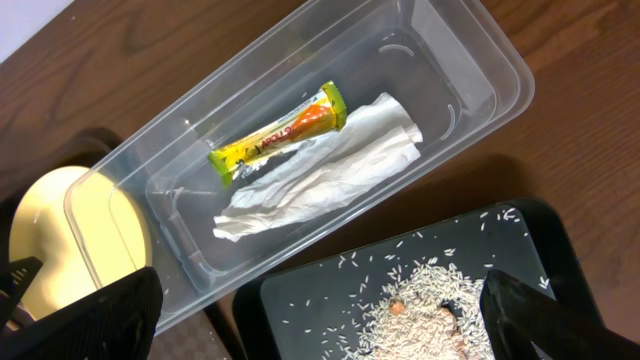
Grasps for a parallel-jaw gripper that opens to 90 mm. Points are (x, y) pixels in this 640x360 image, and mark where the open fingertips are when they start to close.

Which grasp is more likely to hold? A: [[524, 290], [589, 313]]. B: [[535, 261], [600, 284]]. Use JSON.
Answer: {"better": "B", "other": "slips"}

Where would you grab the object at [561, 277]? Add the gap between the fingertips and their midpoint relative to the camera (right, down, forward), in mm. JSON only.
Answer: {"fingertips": [[539, 260], [590, 268]], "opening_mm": 36, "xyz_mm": [199, 69, 258]}

